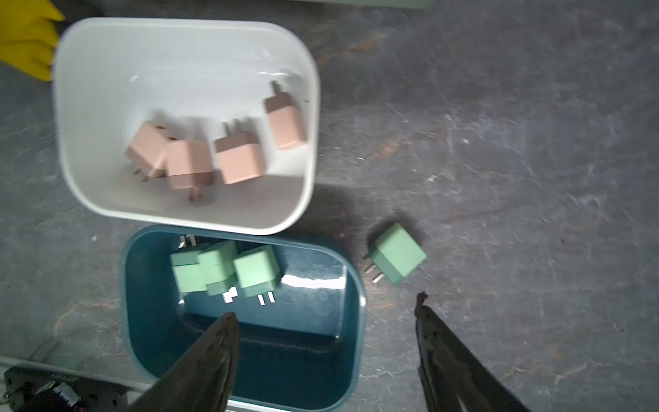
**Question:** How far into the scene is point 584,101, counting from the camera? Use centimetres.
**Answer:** About 22.5 cm from the camera.

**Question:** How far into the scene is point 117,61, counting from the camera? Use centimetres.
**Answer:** About 24.6 cm from the camera.

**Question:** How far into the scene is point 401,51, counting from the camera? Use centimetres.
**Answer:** About 23.5 cm from the camera.

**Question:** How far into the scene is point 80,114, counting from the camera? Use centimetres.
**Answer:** About 23.6 cm from the camera.

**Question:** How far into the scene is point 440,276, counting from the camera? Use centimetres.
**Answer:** About 26.3 cm from the camera.

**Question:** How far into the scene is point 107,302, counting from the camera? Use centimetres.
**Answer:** About 32.1 cm from the camera.

